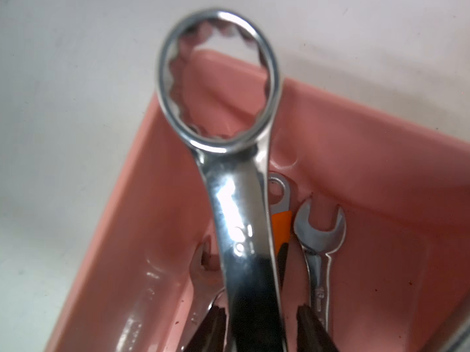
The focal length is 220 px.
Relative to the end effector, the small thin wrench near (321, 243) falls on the right.
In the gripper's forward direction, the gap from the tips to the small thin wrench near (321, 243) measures 49 millimeters.
